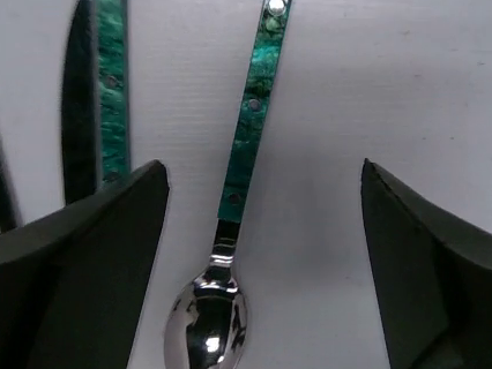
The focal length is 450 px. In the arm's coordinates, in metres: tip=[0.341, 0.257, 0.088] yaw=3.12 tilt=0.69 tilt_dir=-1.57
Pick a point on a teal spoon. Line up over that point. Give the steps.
Teal spoon: pixel (248, 134)
Where the gripper would land: (273, 129)
Offset right in the image ≈ -0.011 m
Offset up in the image ≈ 0.000 m
Image right, in the arm's axes = (cos(yaw), sin(yaw)) = (cos(3.12), sin(3.12)) = (-1.000, 0.022)
Image up, in the arm's axes = (-sin(yaw), cos(yaw)) = (-0.022, -1.000)
Move = offset right · image right + offset up · image up = -0.011 · (-1.000, 0.022) + 0.000 · (-0.022, -1.000) = (0.011, 0.000) m
Goal = tip + move = (0.341, 0.257) + (0.011, 0.000) = (0.352, 0.257) m
Length of the move = √(0.011² + 0.000²) = 0.011 m
Lined up already (within 0.02 m)? 0.011 < 0.02, so yes
